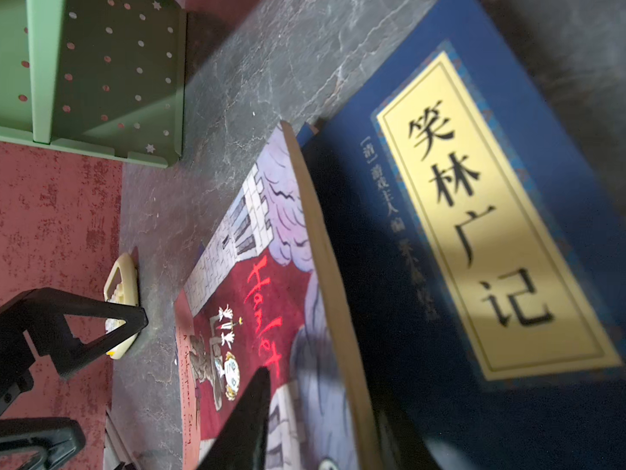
Question: If the image is rotated 180 degrees, which side of the book @ x=262, y=310 does the yellow title label @ x=534, y=329 end up on: right or left?
Answer: Left

Question: In a horizontally flipped copy of this photo, which side of the book @ x=262, y=310 would the yellow title label @ x=534, y=329 be on: left or right?
Answer: Left

Question: Sorting items by how far they are from the camera, farthest first, does the yellow title label @ x=534, y=329 come after the book @ x=262, y=310?
Answer: Yes

